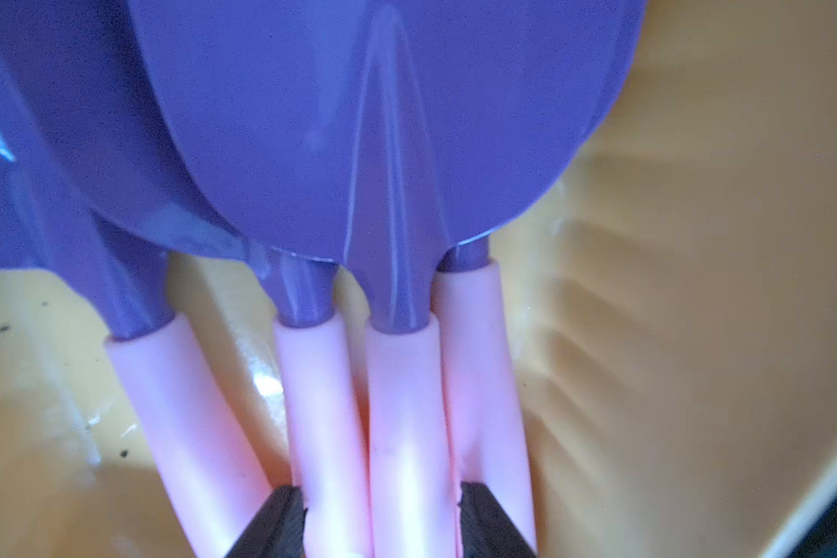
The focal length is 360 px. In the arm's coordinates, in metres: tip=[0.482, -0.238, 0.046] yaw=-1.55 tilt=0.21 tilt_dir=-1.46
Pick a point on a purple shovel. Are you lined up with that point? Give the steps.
Purple shovel: pixel (376, 111)
Spot straight below the gripper: (380, 503)
Error right in the image ≈ 0.001 m
Error up in the image ≈ 0.086 m
Image right, in the arm's axes = (cos(yaw), sin(yaw)) = (cos(-1.55), sin(-1.55)) = (0.021, -1.000)
Image up, in the arm's axes = (-sin(yaw), cos(yaw)) = (1.000, 0.021)
Move = error right × image right + error up × image up = 0.001 × (0.021, -1.000) + 0.086 × (1.000, 0.021) = (0.086, 0.001) m
Goal = tip + move = (0.482, -0.238) + (0.086, 0.001) = (0.568, -0.237) m
Length of the move = √(0.086² + 0.001²) = 0.086 m
Lined up (within 0.02 m)? 0.086 ≥ 0.02, so no
